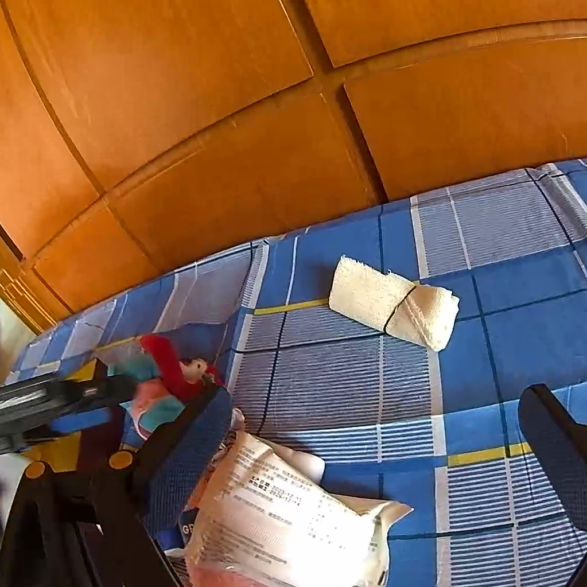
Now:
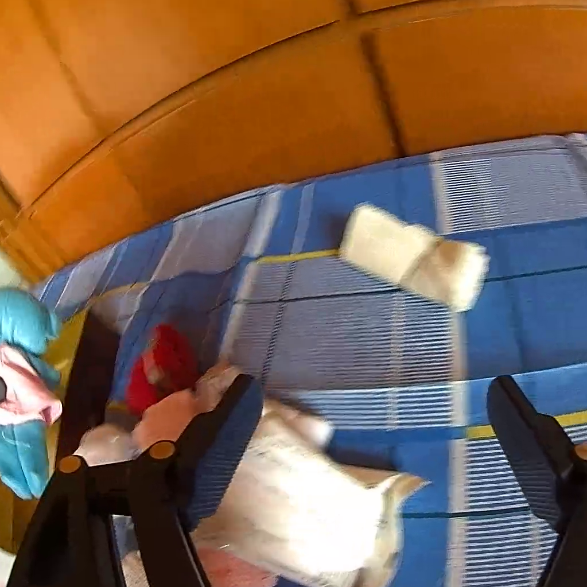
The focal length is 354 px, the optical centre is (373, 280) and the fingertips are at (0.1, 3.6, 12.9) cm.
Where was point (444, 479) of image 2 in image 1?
[429, 504]
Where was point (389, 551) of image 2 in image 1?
[380, 570]
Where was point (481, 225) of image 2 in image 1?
[457, 266]
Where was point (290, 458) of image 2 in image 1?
[288, 490]
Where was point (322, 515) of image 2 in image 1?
[317, 538]
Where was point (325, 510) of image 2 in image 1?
[320, 534]
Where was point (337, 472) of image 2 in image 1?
[330, 501]
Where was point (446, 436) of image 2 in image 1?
[429, 465]
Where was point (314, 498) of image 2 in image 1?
[310, 524]
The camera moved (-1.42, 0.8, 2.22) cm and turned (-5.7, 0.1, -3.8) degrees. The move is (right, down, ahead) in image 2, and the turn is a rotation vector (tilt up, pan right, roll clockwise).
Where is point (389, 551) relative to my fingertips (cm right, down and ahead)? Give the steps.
Same point in image 1: (380, 570)
Lens distortion: too large to triangulate
Depth ≈ 13.8 cm
Right of the camera ≈ 0.8 cm
Down from the camera ≈ 13.4 cm
From the fingertips = (right, down, depth) - fingertips = (0.8, 13.4, 13.8) - (0.1, 3.6, 12.9) = (0.7, 9.8, 0.9) cm
Between the fingers? no
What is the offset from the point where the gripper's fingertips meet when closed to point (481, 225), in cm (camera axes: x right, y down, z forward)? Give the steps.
Same point in image 1: (457, 266)
Lens distortion: too large to triangulate
Depth ≈ 27.8 cm
Right of the camera ≈ 8.9 cm
Down from the camera ≈ -4.5 cm
From the fingertips = (right, down, depth) - fingertips = (8.9, -4.5, 27.8) - (0.1, 3.6, 12.9) = (8.8, -8.1, 14.9) cm
Between the fingers? no
